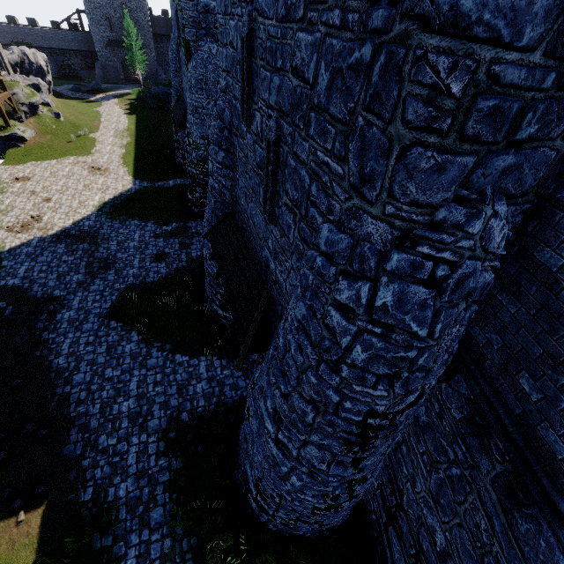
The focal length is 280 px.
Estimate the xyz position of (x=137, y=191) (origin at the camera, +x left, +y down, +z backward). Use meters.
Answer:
(12.05, -7.51, -23.44)

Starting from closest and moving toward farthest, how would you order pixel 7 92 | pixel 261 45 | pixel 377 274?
pixel 377 274 → pixel 261 45 → pixel 7 92

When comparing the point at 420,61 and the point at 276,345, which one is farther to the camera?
the point at 276,345

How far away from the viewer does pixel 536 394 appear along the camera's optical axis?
3477 millimetres

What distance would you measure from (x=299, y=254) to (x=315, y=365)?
6.78ft

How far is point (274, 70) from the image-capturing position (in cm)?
509

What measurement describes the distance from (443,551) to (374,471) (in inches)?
68.6

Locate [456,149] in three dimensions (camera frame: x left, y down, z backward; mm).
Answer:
(-1535, -1169, -2486)

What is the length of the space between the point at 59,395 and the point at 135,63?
58.0m

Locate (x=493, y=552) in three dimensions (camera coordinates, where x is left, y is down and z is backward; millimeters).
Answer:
(-3429, 4370, -4562)

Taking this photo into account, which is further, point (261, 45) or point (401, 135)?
point (261, 45)

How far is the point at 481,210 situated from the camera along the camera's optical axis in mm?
2904

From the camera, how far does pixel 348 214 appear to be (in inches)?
143

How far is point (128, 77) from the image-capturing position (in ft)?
186

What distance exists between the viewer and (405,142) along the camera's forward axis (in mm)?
2617

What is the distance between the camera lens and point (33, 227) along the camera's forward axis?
18.1m

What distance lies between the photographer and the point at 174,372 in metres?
12.3

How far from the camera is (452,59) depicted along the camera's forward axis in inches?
84.1

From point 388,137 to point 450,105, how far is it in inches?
23.3

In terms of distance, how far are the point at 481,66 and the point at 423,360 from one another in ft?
9.78

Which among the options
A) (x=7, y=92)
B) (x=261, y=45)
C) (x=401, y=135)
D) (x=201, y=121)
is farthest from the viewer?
(x=7, y=92)

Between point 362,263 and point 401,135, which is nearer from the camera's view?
point 401,135

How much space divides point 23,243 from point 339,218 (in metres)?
20.9
